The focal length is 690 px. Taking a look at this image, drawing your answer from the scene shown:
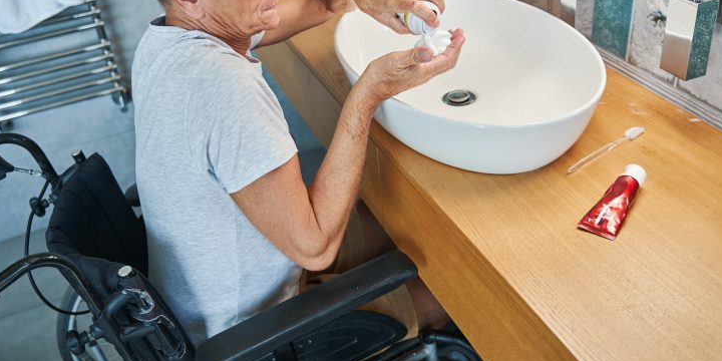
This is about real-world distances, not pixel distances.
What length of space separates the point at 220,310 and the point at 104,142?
148 cm

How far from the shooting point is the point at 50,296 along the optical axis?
2.35m

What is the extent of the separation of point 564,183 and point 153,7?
172 centimetres

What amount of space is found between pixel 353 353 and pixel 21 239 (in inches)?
72.4

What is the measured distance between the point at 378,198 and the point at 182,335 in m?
0.50

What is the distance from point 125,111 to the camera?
2.53 m

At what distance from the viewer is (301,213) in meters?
1.11

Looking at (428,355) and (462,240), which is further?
(428,355)

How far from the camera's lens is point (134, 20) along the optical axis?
240cm

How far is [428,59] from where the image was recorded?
1.12 meters

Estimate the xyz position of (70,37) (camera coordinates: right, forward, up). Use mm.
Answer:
(-989, 2345, 487)

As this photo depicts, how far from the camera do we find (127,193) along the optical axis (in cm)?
153

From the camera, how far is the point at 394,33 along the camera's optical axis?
1.62 meters

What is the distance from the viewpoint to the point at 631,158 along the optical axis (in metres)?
1.21

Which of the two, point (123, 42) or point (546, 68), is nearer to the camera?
point (546, 68)

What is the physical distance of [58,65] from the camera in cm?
235

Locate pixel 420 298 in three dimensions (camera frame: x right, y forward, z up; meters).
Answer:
(0.14, 1.61, -0.27)

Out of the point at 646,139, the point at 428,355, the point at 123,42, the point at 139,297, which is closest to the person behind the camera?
the point at 139,297

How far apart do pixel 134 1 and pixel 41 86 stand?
1.41 ft

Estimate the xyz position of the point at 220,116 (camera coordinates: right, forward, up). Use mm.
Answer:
(-215, 1053, 97)

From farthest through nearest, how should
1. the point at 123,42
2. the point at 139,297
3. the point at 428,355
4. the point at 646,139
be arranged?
the point at 123,42
the point at 428,355
the point at 646,139
the point at 139,297

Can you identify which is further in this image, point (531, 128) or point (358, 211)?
point (358, 211)

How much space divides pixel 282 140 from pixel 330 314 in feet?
0.99
